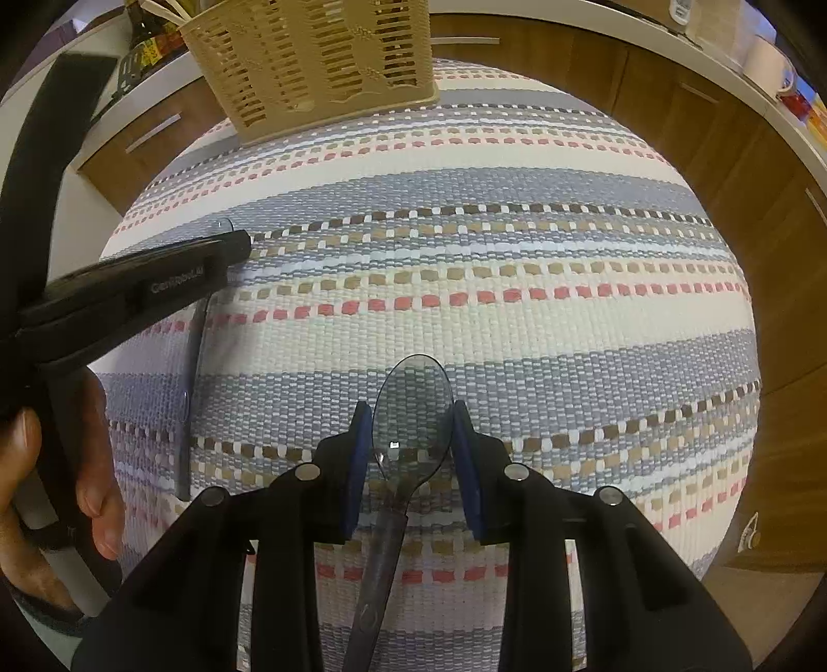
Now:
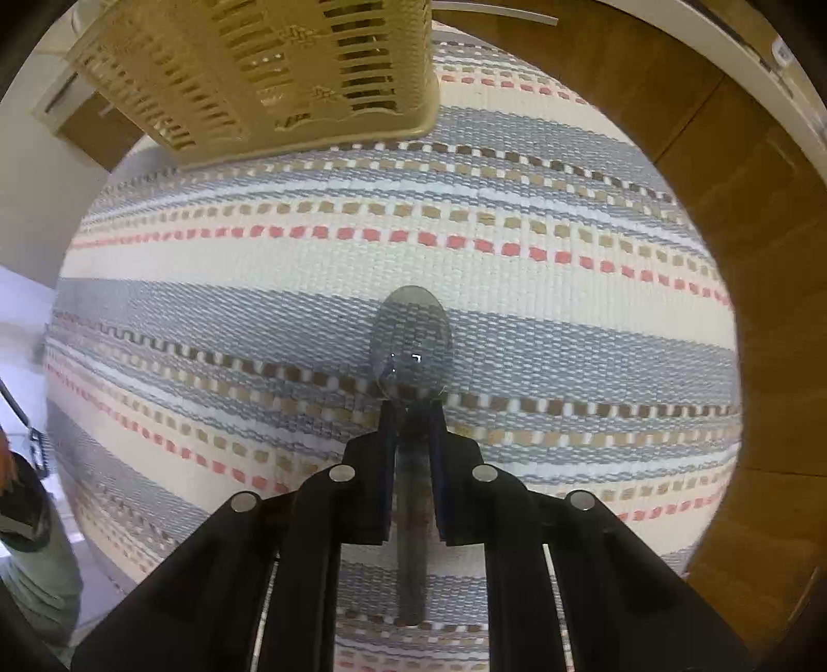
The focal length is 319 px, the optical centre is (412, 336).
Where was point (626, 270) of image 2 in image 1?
[585, 146]
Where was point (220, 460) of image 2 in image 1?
[304, 304]
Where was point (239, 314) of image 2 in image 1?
[323, 197]
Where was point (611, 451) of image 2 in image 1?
[631, 235]
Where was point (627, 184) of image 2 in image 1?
[569, 110]
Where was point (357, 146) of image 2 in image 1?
[391, 111]
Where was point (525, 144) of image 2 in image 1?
[498, 100]
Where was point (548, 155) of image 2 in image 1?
[514, 103]
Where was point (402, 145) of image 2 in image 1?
[422, 108]
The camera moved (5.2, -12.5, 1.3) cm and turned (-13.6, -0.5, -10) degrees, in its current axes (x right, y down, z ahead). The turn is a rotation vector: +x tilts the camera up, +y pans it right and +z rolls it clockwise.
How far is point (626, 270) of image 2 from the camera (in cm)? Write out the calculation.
Same point in image 1: (585, 146)
Lens distortion: too large to triangulate
Estimated depth ≈ 13.2 cm
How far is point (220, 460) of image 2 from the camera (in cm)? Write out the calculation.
Same point in image 1: (304, 304)
Lens distortion: too large to triangulate
Estimated depth ≈ 13.3 cm
